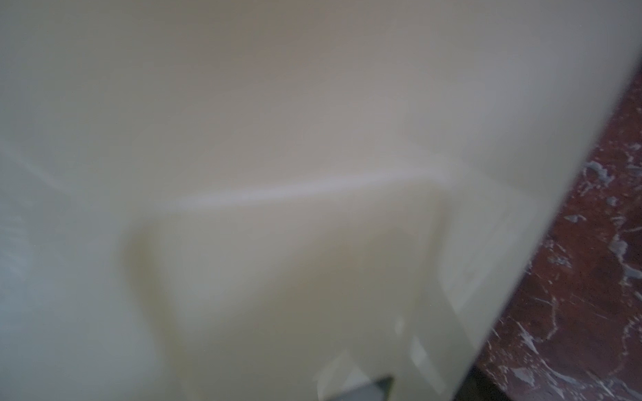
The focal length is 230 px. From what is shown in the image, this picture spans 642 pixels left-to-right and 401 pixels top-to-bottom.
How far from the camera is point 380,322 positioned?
102 mm

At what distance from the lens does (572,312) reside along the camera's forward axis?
16.6cm

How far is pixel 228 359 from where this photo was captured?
7.3 cm

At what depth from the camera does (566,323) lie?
167 millimetres

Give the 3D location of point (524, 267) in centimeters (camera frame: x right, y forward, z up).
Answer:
(15.6, 18.4, -4.8)

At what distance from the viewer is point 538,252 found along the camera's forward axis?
0.595 ft

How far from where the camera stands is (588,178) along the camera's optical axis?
6.41 inches

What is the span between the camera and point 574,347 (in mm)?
164

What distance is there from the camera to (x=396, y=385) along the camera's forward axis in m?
0.083

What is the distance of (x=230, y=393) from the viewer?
0.265 feet

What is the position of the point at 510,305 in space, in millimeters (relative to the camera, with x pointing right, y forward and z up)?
(152, 194, -79)
